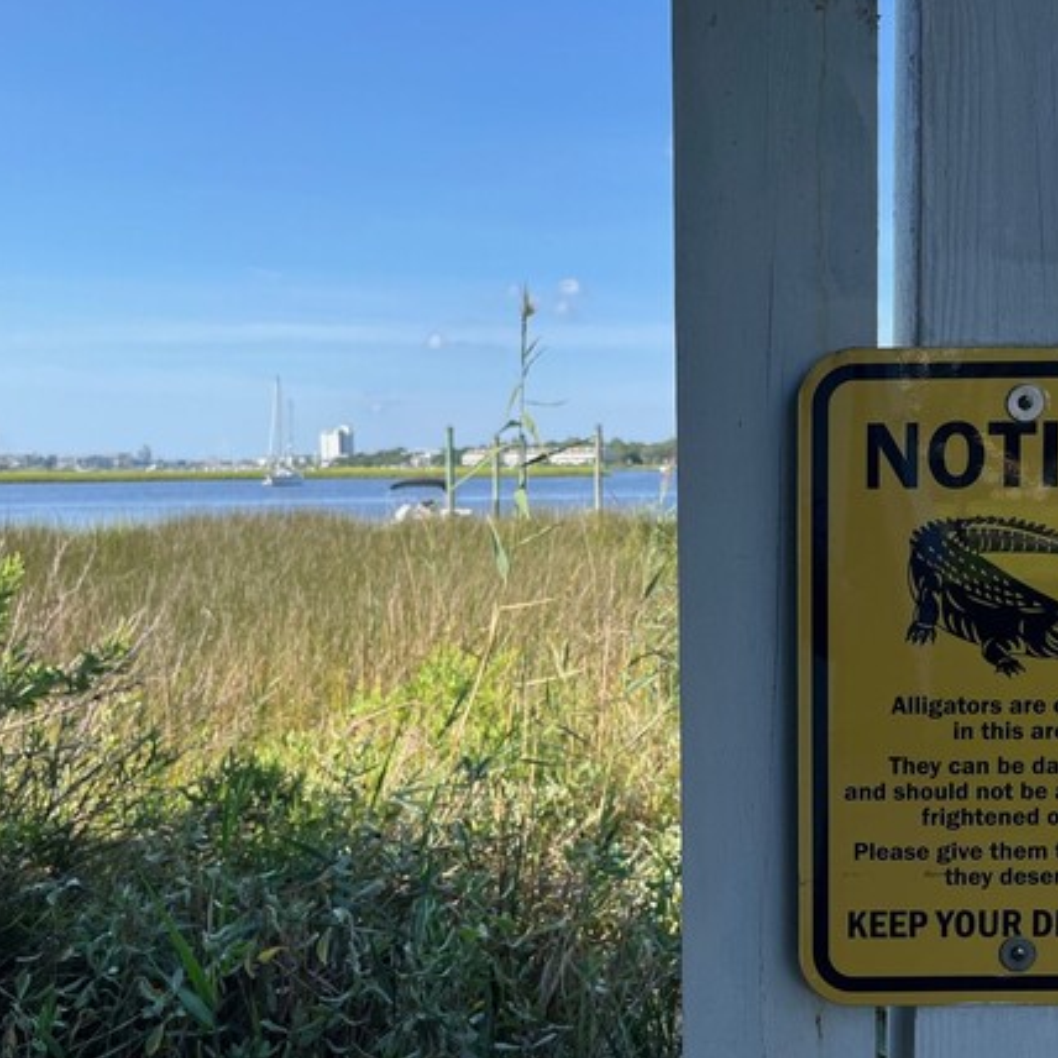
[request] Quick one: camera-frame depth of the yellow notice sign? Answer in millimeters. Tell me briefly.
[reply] The yellow notice sign sits about 577 millimetres away.
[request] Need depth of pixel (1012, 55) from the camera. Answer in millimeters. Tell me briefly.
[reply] 567 millimetres, roughly.
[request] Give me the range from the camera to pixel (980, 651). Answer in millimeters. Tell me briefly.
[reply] Estimated at 575 millimetres.
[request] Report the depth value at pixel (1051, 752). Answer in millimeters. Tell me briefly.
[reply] Depth: 581 millimetres.
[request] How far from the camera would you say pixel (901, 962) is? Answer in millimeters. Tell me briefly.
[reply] Its depth is about 591 millimetres.
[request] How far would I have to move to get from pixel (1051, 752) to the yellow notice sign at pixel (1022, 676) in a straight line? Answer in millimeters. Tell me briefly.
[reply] The distance is about 34 millimetres.
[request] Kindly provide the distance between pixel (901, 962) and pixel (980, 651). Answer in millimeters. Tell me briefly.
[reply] Roughly 130 millimetres.
